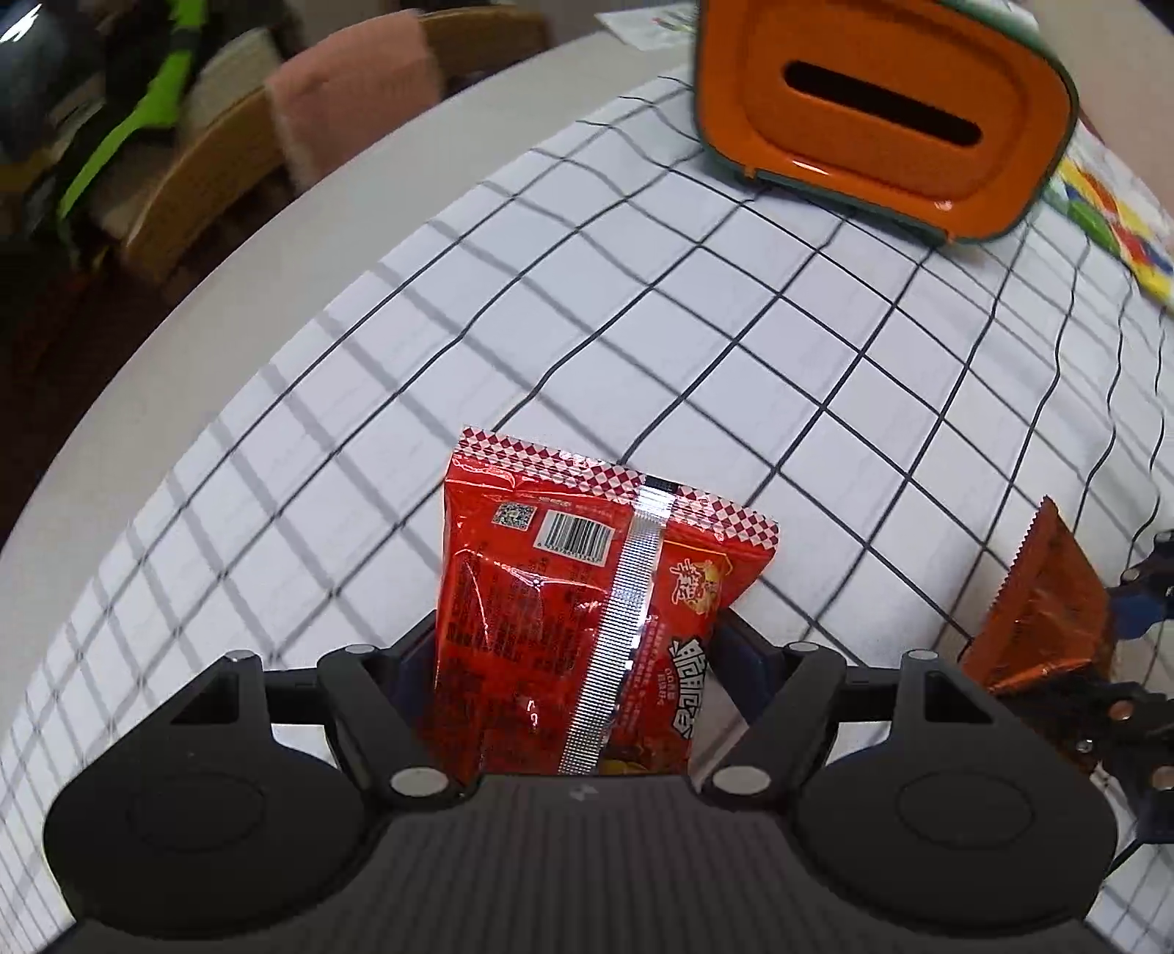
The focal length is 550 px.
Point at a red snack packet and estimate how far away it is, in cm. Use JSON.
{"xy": [573, 624], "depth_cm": 13.1}
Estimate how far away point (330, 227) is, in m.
0.272
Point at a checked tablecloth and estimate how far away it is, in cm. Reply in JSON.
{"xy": [734, 382], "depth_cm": 21.8}
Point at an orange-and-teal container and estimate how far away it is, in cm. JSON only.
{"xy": [881, 125], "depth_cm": 18.7}
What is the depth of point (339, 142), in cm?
39.5
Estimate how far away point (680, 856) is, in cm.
4.8
